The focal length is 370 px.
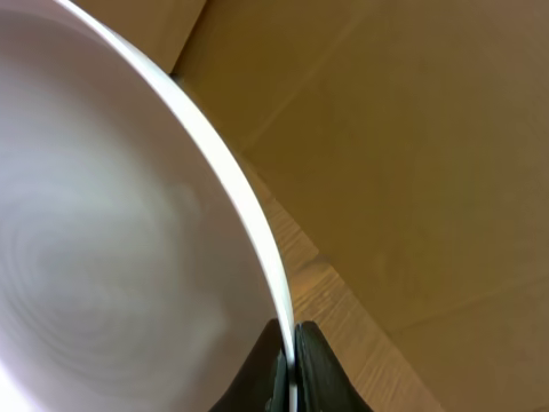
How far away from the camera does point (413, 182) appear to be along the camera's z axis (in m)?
0.473

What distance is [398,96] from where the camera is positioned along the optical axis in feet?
1.464

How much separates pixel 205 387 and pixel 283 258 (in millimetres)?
437

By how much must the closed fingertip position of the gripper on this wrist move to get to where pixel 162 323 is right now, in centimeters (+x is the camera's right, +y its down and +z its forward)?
(-3.7, 0.1, 1.7)

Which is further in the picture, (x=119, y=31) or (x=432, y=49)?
(x=119, y=31)

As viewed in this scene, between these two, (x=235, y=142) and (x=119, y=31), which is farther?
(x=235, y=142)

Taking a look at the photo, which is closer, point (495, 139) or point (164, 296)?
point (164, 296)

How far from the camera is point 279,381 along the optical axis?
65 millimetres

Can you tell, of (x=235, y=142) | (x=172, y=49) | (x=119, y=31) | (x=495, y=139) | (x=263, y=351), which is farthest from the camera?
(x=235, y=142)

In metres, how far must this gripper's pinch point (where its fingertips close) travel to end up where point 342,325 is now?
0.478

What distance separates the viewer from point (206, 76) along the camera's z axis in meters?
0.597

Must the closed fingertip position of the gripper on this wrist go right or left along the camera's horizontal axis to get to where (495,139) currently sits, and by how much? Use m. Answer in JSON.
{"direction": "right", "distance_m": 0.245}

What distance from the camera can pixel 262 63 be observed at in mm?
533

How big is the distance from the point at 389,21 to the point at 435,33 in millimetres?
55

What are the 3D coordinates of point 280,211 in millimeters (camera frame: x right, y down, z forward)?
(11, 8, 597)

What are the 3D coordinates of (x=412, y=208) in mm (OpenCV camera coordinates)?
(184, 4, 486)

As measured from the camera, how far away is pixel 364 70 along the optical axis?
458mm

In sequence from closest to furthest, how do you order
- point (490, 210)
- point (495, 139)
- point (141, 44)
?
point (495, 139) → point (490, 210) → point (141, 44)

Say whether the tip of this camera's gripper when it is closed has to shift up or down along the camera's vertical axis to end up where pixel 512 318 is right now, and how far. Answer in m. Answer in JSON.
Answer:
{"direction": "down", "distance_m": 0.111}

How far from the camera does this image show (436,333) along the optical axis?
1.748 feet

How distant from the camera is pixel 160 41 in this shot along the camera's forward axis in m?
0.528

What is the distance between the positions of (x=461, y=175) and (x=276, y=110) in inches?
10.63

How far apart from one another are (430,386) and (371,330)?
0.133 m

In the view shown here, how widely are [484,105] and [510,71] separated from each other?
1.63 inches

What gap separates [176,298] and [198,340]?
1.4 cm

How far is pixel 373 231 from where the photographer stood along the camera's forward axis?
530 millimetres

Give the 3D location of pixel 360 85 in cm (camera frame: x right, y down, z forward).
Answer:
(11.0, -15.3, 46.6)
